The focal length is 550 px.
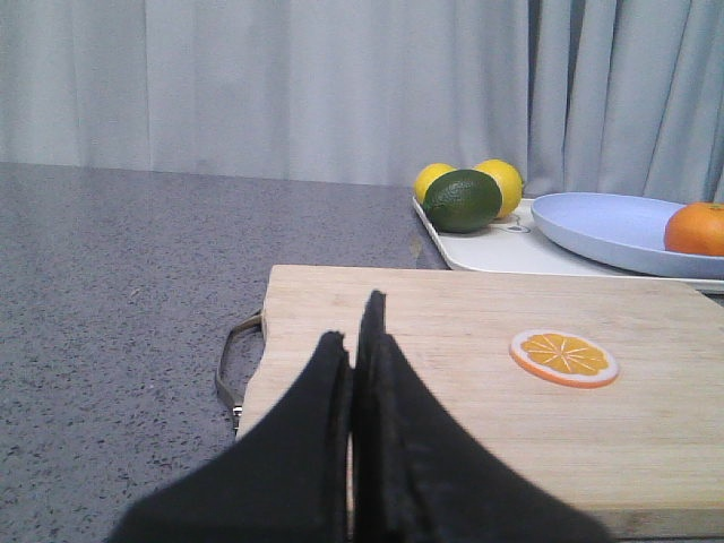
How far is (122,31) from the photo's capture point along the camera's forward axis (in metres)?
0.680

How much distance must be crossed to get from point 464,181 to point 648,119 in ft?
1.309

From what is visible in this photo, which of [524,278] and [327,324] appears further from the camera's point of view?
[524,278]

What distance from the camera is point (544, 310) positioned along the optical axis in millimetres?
376

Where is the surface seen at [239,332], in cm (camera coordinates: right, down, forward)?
(-7.6, 5.3, 34.2)

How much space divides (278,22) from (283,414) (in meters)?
0.691

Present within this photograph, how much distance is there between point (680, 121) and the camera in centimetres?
79.5

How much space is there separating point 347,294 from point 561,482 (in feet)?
0.615

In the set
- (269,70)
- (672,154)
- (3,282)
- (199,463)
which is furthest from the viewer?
(672,154)

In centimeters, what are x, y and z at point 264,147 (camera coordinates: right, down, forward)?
(-13.3, -13.3, 74.8)

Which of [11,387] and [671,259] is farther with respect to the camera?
[671,259]

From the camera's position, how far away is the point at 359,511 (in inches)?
3.59

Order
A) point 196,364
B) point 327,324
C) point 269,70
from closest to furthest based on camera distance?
1. point 196,364
2. point 327,324
3. point 269,70

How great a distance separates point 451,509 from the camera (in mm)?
61

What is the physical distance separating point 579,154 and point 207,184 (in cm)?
51.9

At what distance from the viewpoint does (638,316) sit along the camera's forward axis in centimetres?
38.0

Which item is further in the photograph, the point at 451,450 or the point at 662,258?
the point at 662,258

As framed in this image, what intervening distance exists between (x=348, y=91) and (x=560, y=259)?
369 millimetres

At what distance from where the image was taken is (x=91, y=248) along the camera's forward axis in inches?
18.43

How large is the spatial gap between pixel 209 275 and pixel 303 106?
14.66 inches

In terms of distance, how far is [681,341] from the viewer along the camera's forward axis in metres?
0.349

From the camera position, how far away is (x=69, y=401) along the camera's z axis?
27.0cm

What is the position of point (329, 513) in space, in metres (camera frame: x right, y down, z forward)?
(-0.004, 0.029, 0.060)
